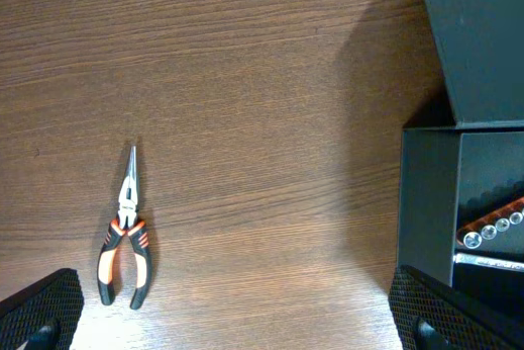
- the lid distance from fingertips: 29.9 centimeters
